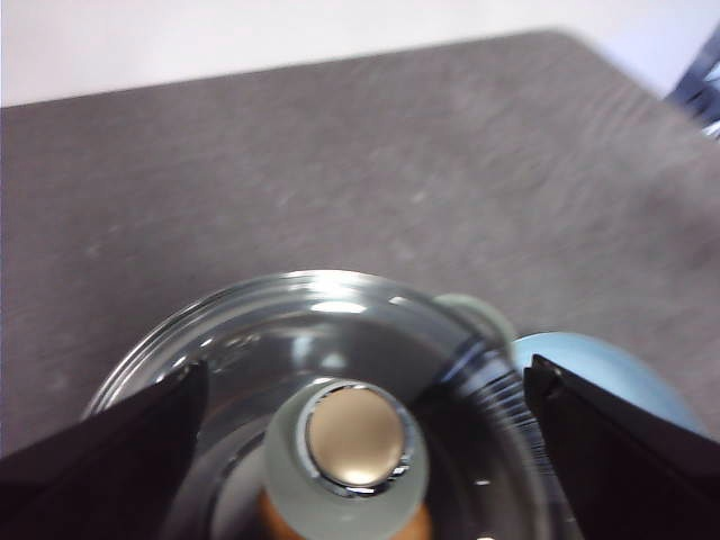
Estimate how far from the lens the spot at pixel (74,190) is. A rough figure will do.
=> 493 millimeters.
Length of the straight line joining the spot at pixel (74,190) and the knob located at (347,451)? A rough figure will do.
=> 427 millimeters.
Find the distance between the knob located at (347,451) and the camera. A rough figure will do.
=> 200 millimeters.
How far is it from the spot at pixel (62,406) over to the spot at pixel (491,423)? A rough figure will do.
=> 310 millimeters.
Tell me: the spot at pixel (419,230) or the spot at pixel (444,91), which is nearer the camera?
=> The spot at pixel (419,230).
What's the spatial distance between the spot at pixel (642,519) and the spot at pixel (444,91)? A rough figure will do.
=> 716 millimeters.
What's the spatial distance between the spot at pixel (419,230) and the spot at pixel (106,59)? A rough figure will do.
=> 395 millimeters.
